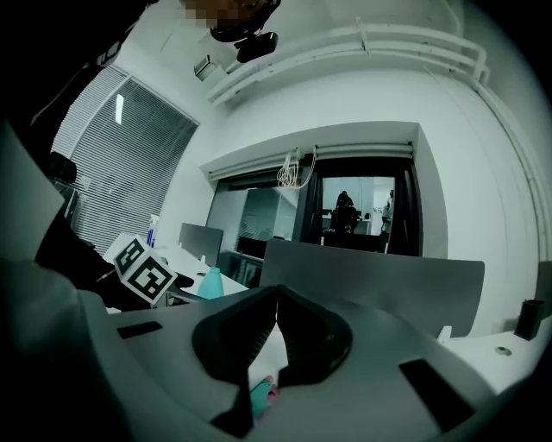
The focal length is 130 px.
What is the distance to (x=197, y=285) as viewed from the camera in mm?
453

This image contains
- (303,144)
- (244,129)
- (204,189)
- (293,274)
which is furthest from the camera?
(204,189)

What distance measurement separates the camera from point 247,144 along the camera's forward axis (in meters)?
1.050

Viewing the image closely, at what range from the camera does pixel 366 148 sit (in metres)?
0.710

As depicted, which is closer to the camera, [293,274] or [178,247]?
[293,274]

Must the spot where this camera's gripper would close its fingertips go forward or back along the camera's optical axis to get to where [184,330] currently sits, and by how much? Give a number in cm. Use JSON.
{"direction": "back", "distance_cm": 6.6}

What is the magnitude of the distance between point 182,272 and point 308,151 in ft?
3.808

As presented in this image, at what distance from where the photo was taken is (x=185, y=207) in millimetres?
1419

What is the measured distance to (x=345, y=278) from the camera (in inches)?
13.67

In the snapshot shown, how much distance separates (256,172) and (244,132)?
1.429 feet

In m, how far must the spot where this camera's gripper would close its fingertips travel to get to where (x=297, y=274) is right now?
0.357

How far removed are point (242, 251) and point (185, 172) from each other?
120.1 cm

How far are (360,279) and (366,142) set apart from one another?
2.928 ft

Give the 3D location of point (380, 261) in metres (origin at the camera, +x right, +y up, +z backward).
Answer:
(0.294, -0.111, -0.306)

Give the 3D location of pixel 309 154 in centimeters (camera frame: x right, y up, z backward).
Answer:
(26.2, 55.5, -98.0)

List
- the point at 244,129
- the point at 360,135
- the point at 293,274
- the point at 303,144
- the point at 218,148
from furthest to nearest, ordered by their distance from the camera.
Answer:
the point at 218,148, the point at 244,129, the point at 303,144, the point at 360,135, the point at 293,274

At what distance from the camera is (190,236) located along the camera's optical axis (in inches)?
38.44

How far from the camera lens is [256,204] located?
59.64 inches

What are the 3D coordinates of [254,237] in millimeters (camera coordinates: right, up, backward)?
(-242, -172, -1399)

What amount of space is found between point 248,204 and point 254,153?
641 millimetres

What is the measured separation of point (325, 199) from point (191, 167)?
1.622 metres

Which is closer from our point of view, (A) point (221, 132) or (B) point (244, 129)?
(B) point (244, 129)

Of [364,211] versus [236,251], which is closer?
[364,211]

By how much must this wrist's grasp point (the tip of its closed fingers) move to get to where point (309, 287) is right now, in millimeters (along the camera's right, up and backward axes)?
(113, -164, -292)

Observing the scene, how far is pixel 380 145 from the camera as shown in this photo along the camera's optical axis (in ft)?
2.173

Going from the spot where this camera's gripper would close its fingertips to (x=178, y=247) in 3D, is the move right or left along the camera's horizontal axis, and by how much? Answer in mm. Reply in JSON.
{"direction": "left", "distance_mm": 922}

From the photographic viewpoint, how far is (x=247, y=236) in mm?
1457
